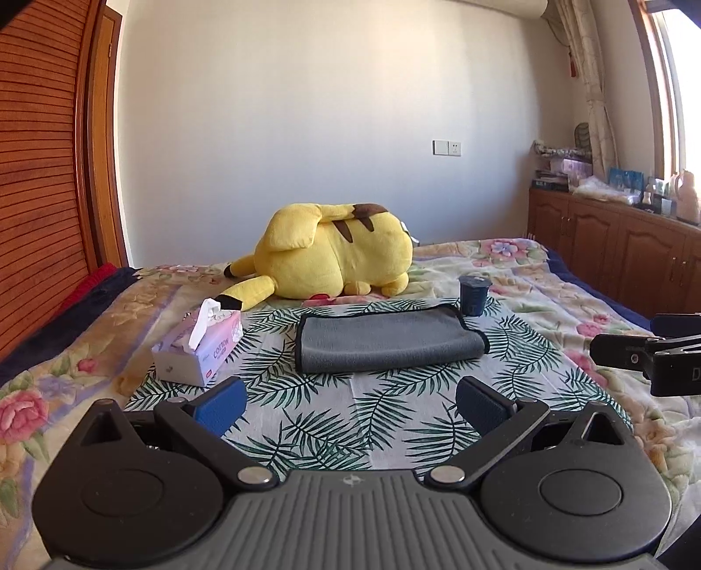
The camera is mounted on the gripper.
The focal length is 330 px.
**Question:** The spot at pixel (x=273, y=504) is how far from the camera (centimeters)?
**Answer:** Roughly 5.1 cm

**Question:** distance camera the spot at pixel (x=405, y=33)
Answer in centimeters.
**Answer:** Roughly 135.0 cm

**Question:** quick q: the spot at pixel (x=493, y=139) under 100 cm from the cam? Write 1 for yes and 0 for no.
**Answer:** 0

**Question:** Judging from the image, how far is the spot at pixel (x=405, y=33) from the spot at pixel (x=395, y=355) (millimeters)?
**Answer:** Roughly 1835 mm

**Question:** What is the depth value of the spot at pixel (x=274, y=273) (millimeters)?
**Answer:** Roughly 716 mm

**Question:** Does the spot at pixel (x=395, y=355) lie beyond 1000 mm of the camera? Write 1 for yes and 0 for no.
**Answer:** 0

